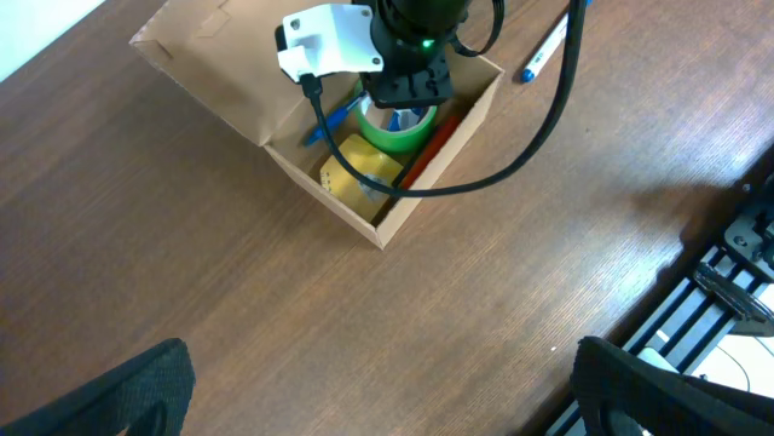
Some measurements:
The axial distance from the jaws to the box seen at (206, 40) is 34.3 centimeters.
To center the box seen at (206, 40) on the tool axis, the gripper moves 17.6 centimeters left and 6.1 centimeters up.
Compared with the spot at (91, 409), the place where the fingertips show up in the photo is higher.
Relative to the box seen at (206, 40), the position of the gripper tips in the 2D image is lower.
